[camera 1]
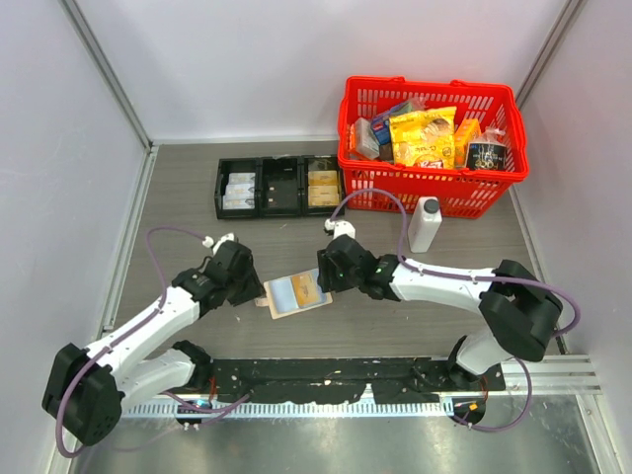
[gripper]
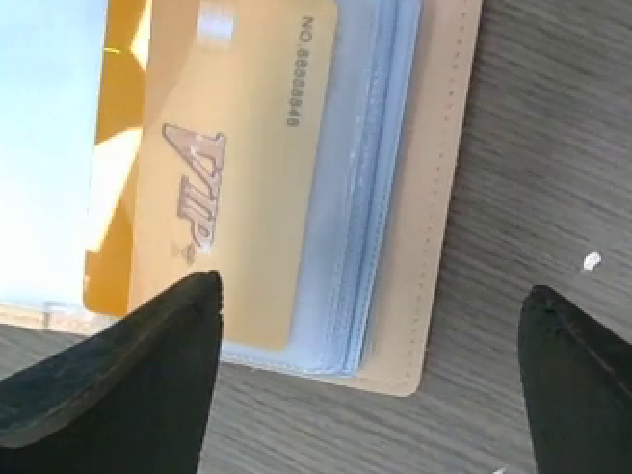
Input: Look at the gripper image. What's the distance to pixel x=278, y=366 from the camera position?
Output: approximately 8 inches
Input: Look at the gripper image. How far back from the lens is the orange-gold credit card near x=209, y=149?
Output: approximately 7 inches
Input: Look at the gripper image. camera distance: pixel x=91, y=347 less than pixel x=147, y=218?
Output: yes
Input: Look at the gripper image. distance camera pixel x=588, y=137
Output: approximately 7 inches
